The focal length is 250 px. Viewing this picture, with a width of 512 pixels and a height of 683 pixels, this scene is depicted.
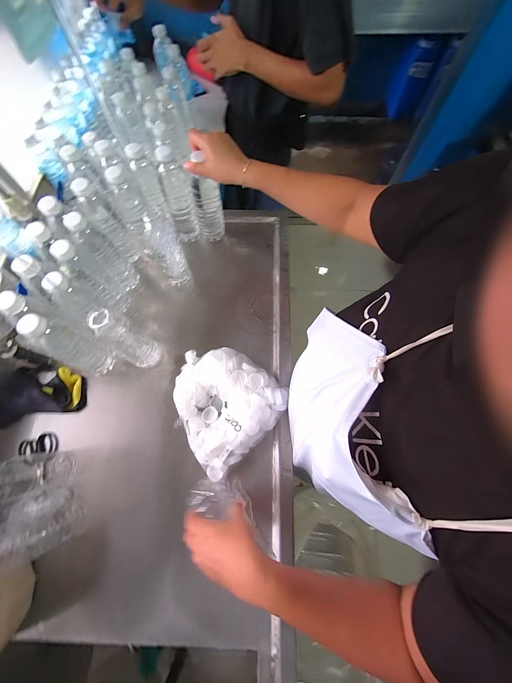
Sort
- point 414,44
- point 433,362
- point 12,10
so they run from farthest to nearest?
point 414,44
point 12,10
point 433,362

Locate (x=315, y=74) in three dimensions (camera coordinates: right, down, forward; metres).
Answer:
(0.139, -0.623, 0.590)

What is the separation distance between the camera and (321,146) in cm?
201.3

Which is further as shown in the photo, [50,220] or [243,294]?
[243,294]

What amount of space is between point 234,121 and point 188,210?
18.50 inches

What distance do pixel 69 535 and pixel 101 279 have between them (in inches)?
18.31

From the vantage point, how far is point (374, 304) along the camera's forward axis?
30.3cm

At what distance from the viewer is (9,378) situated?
51.3 cm

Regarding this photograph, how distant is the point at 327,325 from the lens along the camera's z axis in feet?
1.128

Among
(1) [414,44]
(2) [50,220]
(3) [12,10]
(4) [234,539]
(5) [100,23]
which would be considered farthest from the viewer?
(1) [414,44]

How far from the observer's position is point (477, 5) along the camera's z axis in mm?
907

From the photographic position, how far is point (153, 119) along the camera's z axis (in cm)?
60.8

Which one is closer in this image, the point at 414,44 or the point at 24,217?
the point at 24,217

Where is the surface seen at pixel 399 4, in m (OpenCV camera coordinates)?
(0.501, -1.179, 0.885)

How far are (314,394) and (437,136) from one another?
1715mm

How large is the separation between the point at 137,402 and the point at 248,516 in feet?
1.016

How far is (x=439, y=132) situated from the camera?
4.255 feet

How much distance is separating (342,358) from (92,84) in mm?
1055

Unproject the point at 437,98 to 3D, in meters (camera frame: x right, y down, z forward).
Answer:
(0.852, -1.142, 1.190)

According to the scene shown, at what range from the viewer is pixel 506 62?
1056 millimetres

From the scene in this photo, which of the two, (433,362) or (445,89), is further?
(445,89)

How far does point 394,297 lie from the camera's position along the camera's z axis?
267 millimetres

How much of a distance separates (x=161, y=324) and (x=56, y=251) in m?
0.319
